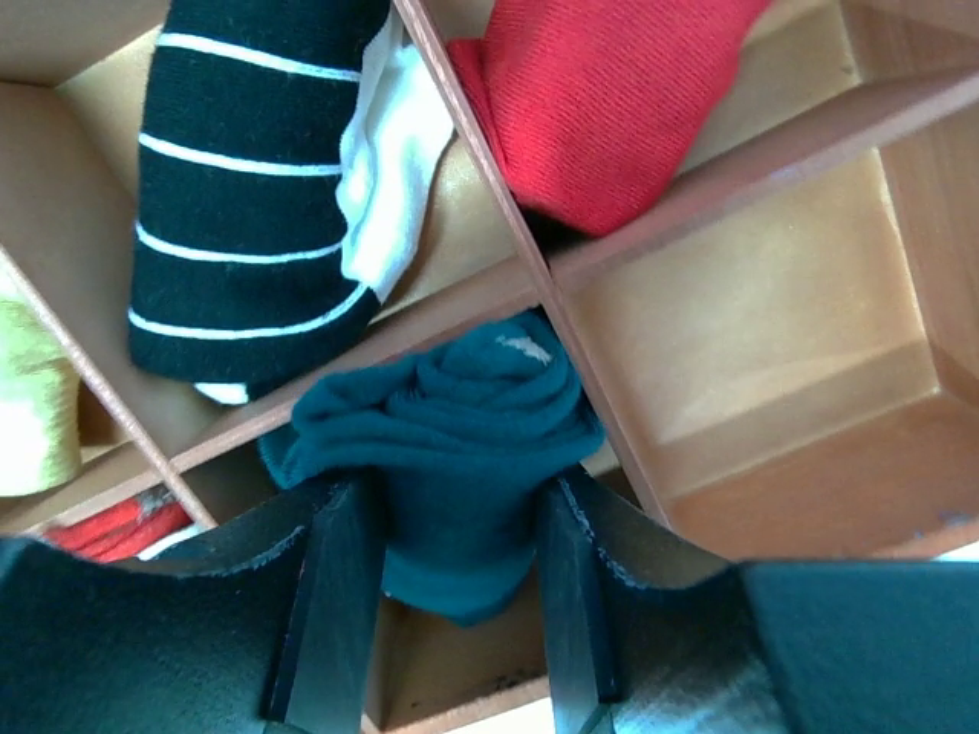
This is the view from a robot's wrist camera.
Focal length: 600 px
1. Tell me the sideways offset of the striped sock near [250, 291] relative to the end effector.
Left: 3.9 centimetres.
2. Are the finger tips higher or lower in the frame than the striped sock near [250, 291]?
Lower.
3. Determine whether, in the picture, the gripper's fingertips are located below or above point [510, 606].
Above.
